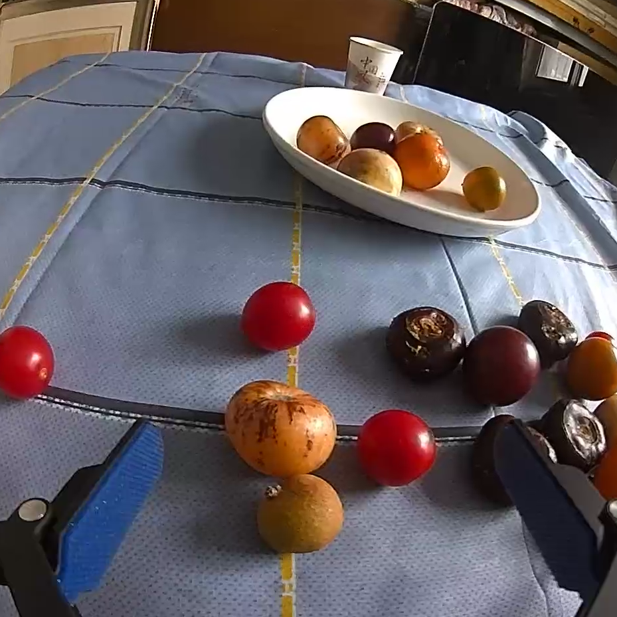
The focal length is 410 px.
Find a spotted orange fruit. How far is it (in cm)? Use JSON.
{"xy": [281, 429], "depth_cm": 12.8}
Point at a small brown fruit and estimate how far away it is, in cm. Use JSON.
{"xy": [299, 513], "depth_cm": 11.8}
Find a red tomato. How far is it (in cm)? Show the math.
Pixel: (395, 447)
Edges: (360, 465), (431, 429)
Apparent span = sqrt((431 - 360)^2 + (465 - 429)^2) = 80 px
True span ≈ 3.0 cm
Distance = focal length * true span / apparent span = 410 * 3.0 / 80 = 15.4 cm
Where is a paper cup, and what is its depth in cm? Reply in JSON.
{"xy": [374, 64], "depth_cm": 45.2}
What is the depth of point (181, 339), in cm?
18.2
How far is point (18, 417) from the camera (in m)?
0.132
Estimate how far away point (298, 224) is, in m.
0.262
